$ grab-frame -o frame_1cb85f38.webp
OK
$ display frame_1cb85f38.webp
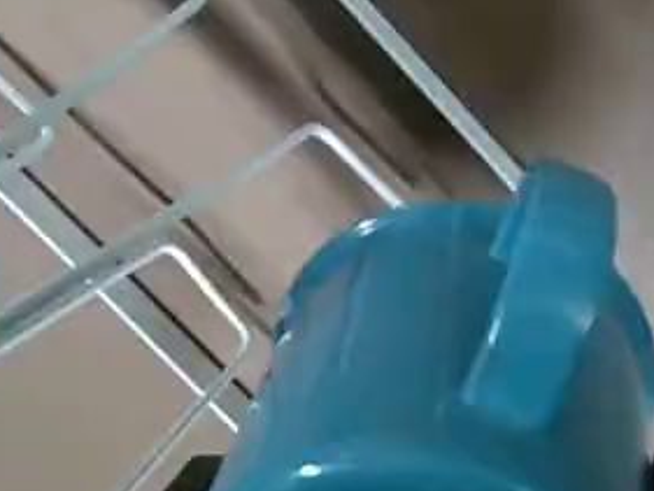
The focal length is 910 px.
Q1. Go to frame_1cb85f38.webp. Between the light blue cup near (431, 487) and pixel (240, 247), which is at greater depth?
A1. pixel (240, 247)

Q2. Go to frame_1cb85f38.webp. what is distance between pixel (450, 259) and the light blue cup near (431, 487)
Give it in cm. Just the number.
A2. 4.5

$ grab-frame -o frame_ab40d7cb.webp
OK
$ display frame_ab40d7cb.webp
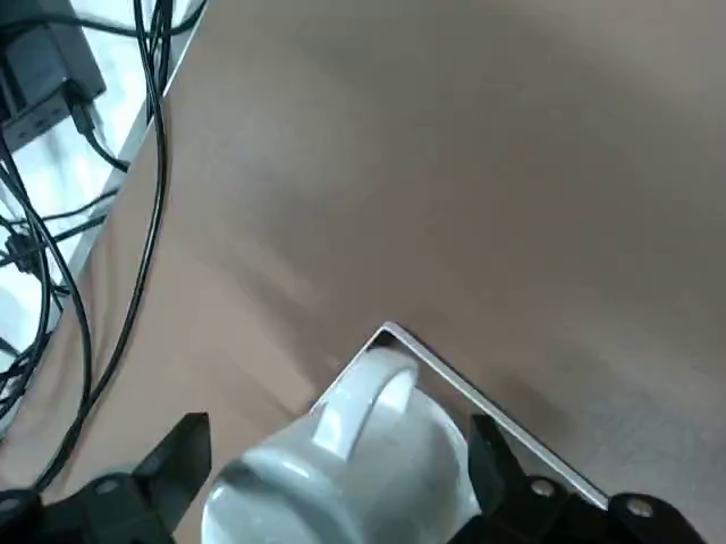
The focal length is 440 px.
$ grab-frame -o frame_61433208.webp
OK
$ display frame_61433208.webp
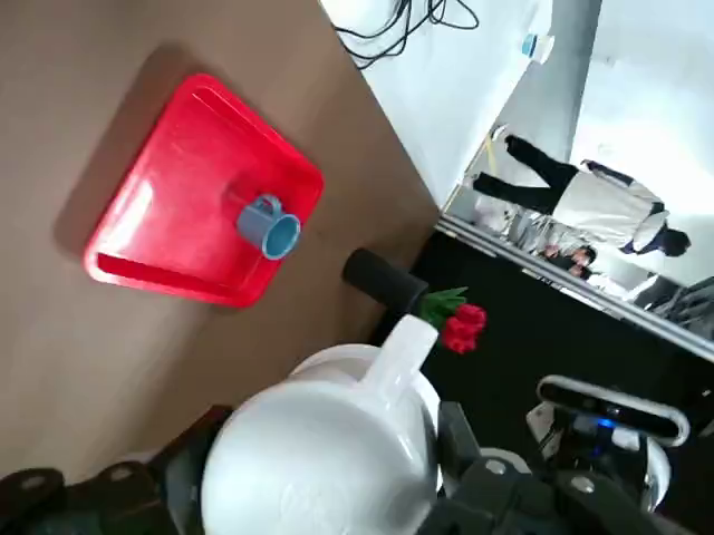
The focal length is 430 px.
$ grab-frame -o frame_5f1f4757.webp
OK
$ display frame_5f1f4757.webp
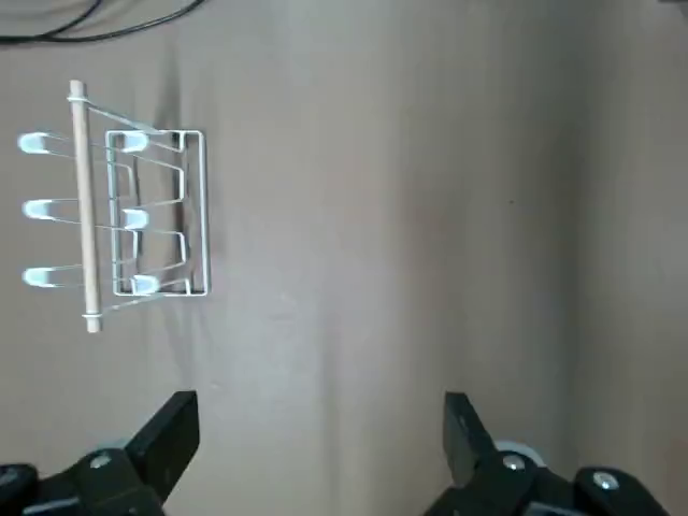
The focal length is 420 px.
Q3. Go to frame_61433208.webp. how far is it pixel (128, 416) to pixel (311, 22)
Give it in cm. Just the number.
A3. 65.0

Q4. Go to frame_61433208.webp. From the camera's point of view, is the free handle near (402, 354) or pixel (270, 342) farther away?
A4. pixel (270, 342)

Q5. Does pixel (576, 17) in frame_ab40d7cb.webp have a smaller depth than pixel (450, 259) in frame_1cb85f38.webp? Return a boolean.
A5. False

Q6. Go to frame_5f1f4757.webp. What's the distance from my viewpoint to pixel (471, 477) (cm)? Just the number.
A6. 10.3

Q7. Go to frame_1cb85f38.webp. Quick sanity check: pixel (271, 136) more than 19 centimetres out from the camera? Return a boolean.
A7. True

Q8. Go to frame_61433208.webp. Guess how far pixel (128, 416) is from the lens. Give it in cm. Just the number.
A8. 67.7

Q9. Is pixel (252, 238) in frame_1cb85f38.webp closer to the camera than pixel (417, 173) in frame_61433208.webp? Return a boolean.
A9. True

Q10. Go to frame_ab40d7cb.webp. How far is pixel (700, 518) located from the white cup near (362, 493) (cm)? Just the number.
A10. 22.1

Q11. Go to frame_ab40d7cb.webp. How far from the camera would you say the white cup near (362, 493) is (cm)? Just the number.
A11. 13.9

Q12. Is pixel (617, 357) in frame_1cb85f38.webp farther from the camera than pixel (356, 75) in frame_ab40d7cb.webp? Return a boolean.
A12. False

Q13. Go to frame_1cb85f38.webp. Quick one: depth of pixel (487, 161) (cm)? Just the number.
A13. 25.2

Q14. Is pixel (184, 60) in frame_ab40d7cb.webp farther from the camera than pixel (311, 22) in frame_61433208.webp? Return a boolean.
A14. False

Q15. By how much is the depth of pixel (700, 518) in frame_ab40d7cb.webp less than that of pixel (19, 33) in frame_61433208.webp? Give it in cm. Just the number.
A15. 11.3

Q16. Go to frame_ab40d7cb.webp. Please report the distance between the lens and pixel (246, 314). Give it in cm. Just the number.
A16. 30.1

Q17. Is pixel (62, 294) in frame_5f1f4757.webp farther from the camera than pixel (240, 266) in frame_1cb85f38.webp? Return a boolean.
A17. True

